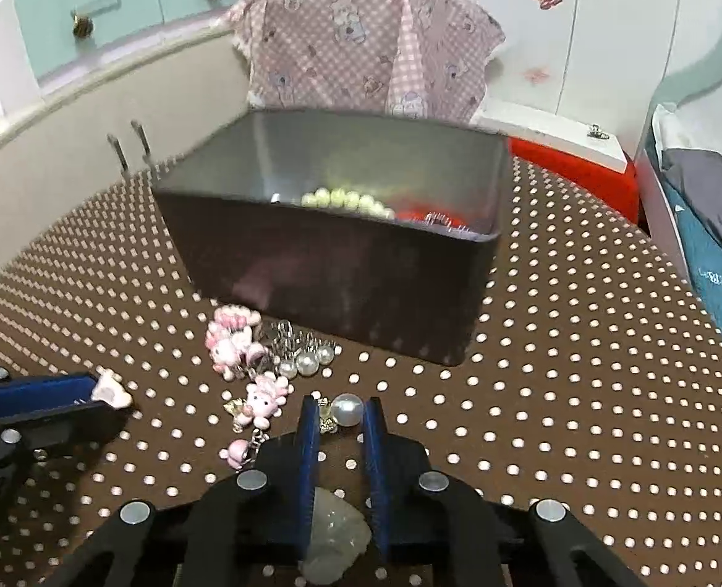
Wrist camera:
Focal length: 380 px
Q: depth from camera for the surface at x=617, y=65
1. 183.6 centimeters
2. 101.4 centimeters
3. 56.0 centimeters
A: 2.
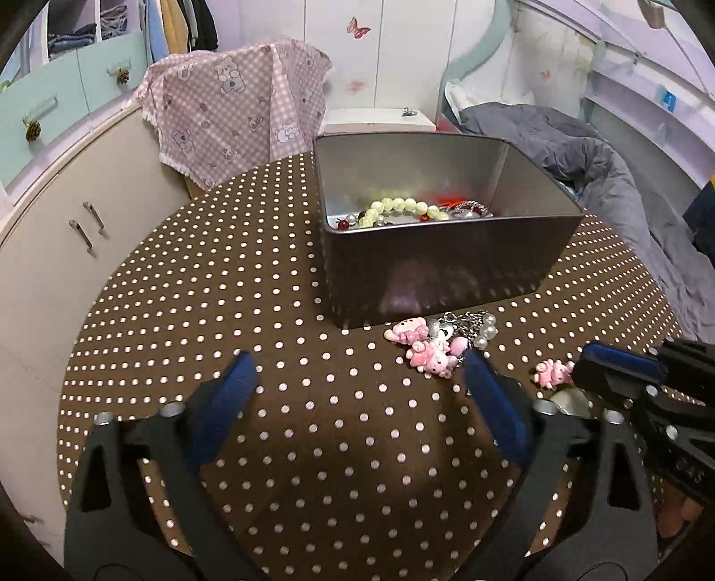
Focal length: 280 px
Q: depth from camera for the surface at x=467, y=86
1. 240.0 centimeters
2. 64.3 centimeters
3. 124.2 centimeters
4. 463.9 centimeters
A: 3.
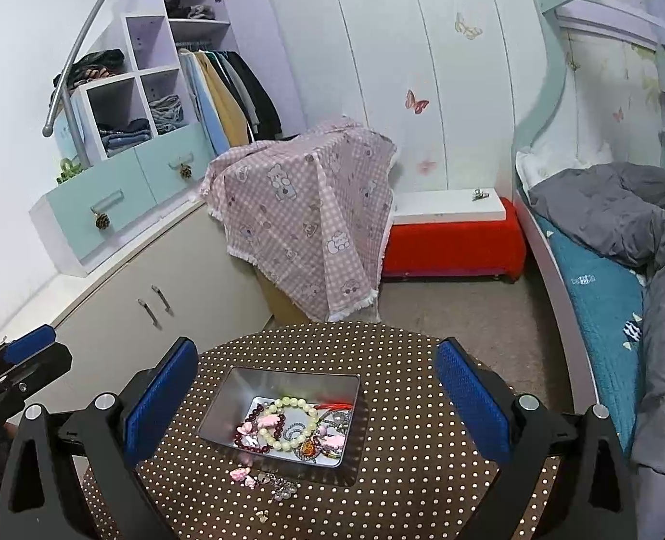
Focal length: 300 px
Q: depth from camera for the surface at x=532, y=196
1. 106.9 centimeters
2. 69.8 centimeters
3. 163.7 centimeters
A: 1.
